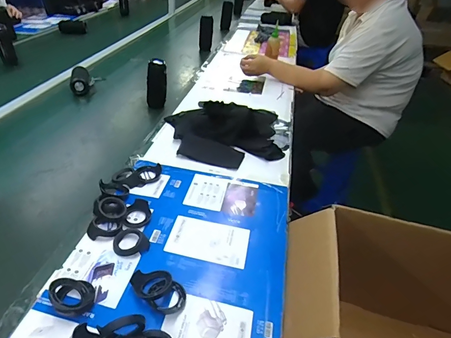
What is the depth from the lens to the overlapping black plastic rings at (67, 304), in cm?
49.7
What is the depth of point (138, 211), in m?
0.651
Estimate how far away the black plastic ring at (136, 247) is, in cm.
60.5
